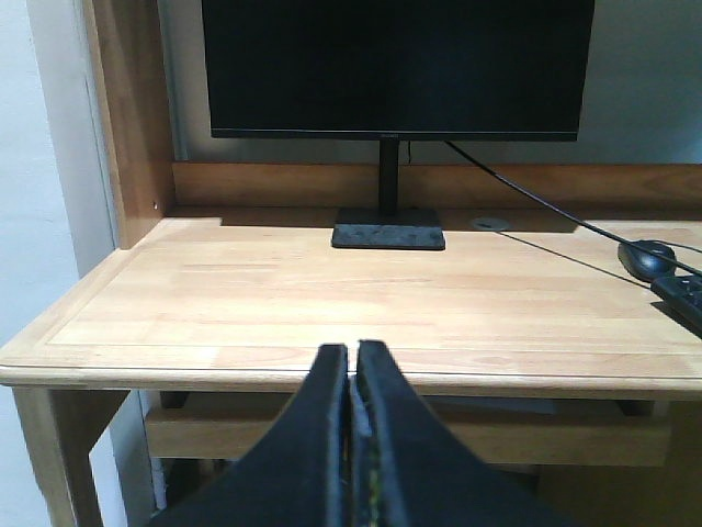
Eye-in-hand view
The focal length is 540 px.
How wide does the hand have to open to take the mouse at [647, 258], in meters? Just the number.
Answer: 0.065
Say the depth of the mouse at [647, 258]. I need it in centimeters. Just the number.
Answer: 71.8
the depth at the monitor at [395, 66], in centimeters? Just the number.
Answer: 77.6
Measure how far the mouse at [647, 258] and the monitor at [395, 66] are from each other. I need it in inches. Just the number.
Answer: 16.8
